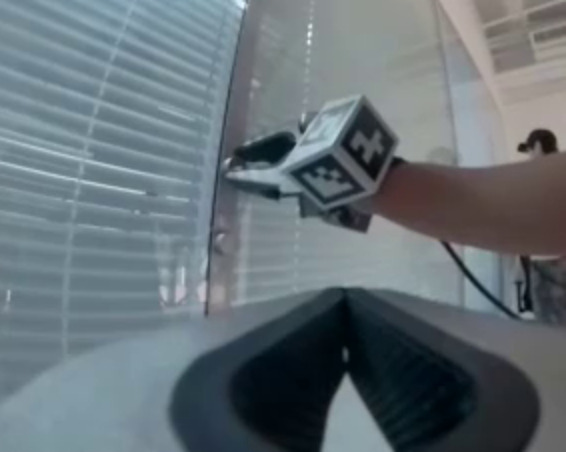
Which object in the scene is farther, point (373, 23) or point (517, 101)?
point (517, 101)

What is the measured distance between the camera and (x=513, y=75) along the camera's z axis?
2.013 meters

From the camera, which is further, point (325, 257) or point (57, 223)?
point (325, 257)

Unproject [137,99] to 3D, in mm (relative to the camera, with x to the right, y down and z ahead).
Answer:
(-173, -138, 316)

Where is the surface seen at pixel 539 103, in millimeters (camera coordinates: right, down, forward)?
(2471, -1059, 2127)

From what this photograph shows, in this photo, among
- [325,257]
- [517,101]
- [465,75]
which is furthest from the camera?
[517,101]

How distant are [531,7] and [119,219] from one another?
3.166m

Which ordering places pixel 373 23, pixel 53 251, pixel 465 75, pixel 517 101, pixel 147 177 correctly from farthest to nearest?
pixel 517 101 → pixel 465 75 → pixel 373 23 → pixel 147 177 → pixel 53 251

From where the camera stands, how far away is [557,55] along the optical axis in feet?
5.272

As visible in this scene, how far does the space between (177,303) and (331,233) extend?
0.894 ft

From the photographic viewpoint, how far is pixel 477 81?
147.2 cm

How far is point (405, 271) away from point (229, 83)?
0.581 metres

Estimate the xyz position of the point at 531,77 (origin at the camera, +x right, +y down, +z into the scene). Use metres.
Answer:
(2.195, -1.207, 1.904)

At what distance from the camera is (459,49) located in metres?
1.214

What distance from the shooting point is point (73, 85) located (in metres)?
0.270

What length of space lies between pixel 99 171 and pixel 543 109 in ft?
11.002

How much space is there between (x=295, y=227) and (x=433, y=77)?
2.792 feet

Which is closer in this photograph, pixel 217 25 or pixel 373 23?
pixel 217 25

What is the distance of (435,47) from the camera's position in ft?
3.099

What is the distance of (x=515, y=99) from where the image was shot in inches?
88.68

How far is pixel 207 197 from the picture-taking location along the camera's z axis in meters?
0.377

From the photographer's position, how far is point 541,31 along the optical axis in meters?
1.625

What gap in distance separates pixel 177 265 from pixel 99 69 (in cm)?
23.9
